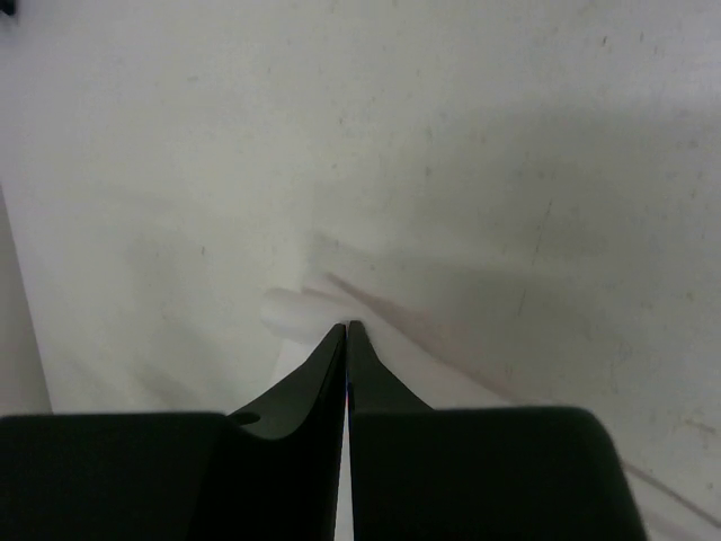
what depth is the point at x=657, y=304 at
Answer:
11.0 centimeters
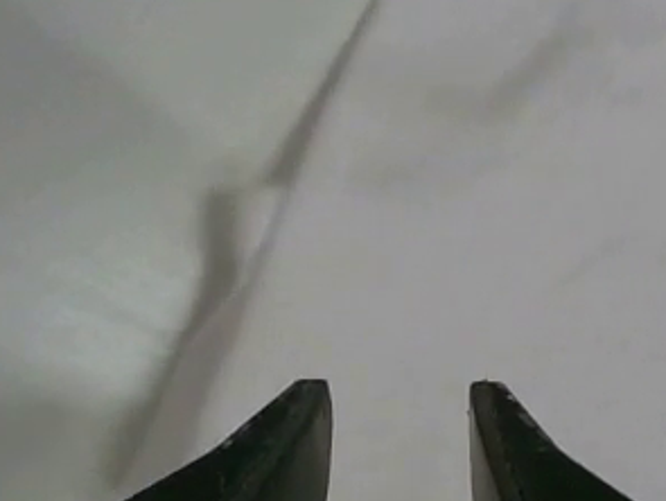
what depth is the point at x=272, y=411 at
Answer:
12.8 centimeters
